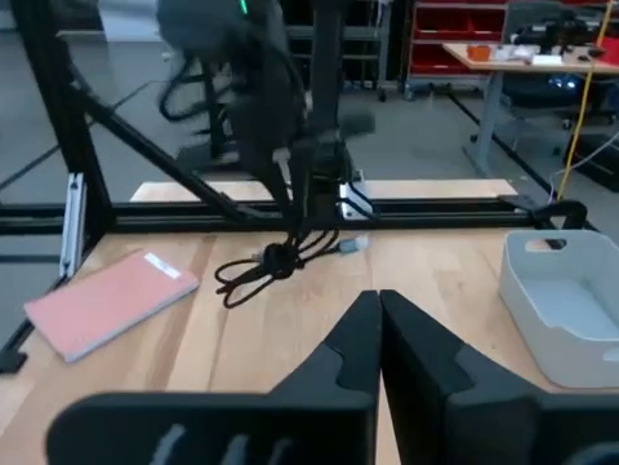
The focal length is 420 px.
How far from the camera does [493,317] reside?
0.504m

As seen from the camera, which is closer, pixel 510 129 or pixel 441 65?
pixel 510 129

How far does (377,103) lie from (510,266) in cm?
367.1

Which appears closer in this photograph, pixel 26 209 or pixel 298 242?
pixel 298 242

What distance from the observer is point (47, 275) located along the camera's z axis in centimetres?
188.3

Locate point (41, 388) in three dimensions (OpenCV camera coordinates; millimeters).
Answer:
(-271, 158, 438)

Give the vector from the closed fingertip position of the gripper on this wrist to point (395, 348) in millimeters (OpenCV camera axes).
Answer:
(-1, 4, -26)

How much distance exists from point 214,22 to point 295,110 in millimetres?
86

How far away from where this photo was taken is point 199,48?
294 millimetres

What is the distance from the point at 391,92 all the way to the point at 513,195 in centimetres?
376.1

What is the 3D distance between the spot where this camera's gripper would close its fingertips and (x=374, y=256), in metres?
0.512

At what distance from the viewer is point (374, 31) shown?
3.742 meters

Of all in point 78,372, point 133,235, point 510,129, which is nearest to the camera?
point 78,372

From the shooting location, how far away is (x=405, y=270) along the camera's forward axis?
1.914 ft

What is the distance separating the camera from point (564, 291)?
1.746ft

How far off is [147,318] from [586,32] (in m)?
2.818

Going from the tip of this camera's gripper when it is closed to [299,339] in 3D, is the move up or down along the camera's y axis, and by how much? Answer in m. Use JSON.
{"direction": "down", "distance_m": 0.104}

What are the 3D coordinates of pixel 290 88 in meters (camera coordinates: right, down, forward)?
(-0.014, -0.112, 0.326)

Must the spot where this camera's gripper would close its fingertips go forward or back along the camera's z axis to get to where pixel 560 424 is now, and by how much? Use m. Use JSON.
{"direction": "back", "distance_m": 0.074}

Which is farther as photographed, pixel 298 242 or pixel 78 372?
pixel 78 372

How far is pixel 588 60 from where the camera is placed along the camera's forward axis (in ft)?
7.163

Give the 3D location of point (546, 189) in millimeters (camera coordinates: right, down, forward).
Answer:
(1483, -271, 2516)

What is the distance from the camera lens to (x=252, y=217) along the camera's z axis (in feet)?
2.182

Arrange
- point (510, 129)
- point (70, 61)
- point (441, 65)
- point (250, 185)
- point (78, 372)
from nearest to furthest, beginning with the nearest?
point (78, 372), point (70, 61), point (250, 185), point (510, 129), point (441, 65)

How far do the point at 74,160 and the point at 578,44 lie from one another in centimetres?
273.7

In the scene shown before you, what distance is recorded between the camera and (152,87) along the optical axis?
419.8 cm

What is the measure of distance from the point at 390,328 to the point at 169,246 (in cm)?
60.7
